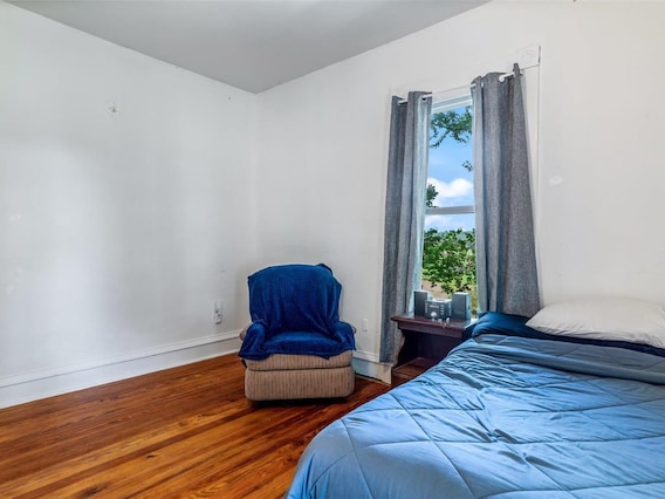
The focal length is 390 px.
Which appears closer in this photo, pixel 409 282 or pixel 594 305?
pixel 594 305

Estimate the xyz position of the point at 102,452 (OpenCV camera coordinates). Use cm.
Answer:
(-122, 108, 206)

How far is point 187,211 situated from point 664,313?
11.4ft

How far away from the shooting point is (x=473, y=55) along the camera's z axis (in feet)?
8.83

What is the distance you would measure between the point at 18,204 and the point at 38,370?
118 cm

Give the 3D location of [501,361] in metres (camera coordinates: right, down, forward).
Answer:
(0.70, 0.47, 1.63)

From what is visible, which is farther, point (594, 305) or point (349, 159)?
point (349, 159)

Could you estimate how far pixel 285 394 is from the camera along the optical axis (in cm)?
264

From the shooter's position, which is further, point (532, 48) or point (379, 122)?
point (379, 122)

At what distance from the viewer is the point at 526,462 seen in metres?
0.89

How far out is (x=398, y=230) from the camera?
2.99 metres

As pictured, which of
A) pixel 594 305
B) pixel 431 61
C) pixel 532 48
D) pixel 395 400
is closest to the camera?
pixel 395 400

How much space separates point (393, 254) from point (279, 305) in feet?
3.23

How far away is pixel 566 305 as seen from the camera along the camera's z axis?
2.01 m

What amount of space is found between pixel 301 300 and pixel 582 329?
1.90 metres

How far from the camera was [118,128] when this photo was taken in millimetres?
3191

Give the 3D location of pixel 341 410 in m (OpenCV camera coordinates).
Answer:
(0.06, 1.08, 2.61)

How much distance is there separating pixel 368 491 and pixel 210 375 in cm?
271

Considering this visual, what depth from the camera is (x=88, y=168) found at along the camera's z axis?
3.02m

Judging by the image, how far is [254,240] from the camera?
13.8ft

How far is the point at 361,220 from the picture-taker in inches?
131

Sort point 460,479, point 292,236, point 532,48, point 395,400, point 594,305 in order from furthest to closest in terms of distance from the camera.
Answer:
point 292,236, point 532,48, point 594,305, point 395,400, point 460,479

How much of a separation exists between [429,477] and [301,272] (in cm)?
241
